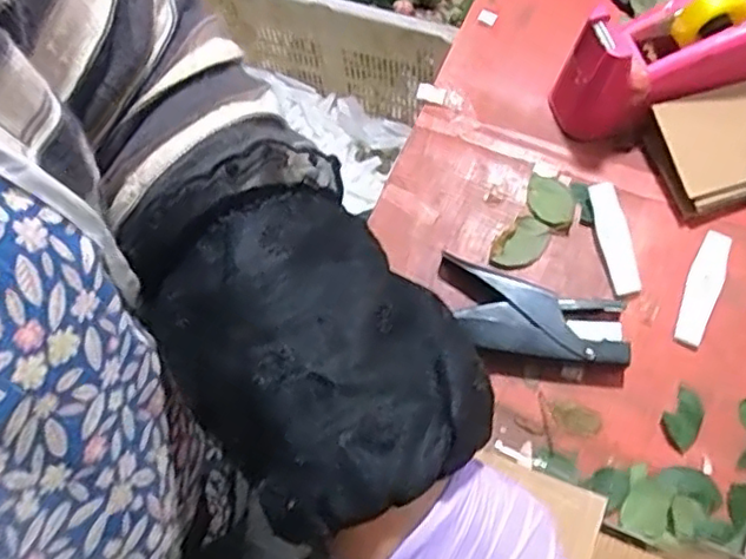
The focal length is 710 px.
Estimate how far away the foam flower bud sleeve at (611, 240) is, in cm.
55.7
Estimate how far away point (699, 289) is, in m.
0.534
